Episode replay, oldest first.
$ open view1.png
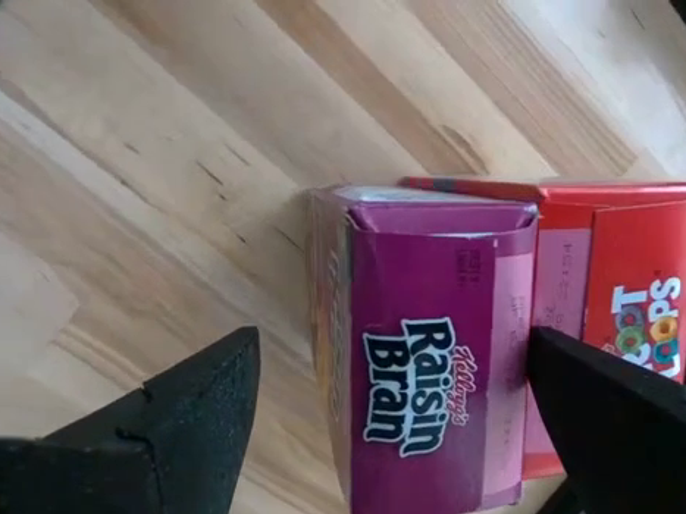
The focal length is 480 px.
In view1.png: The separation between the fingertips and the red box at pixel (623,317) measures 2.1 inches.
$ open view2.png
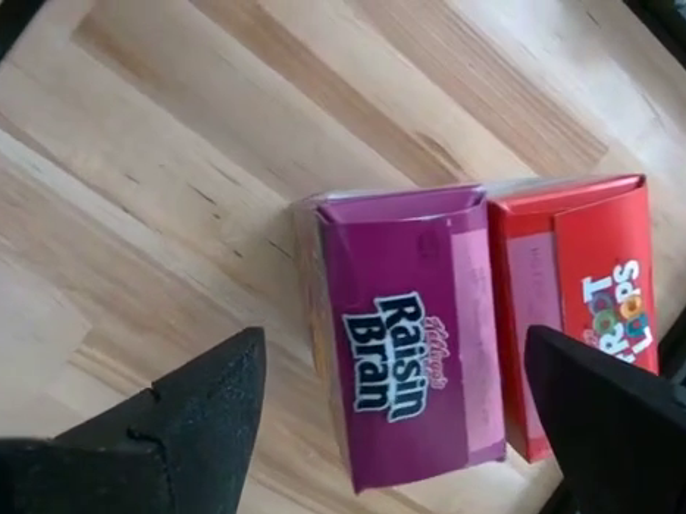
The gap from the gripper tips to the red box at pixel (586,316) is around 2.0 inches.
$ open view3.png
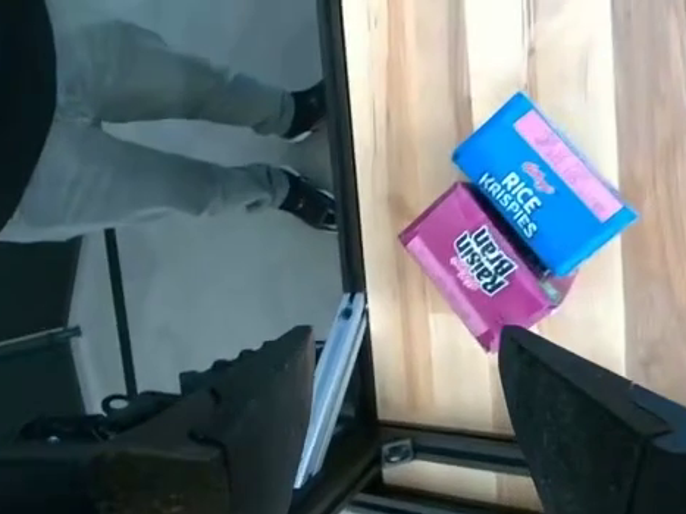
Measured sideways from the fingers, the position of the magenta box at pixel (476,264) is 1.6 inches right.
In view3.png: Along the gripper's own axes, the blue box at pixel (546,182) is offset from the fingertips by 2.6 inches right, 0.7 inches up and 3.9 inches forward.
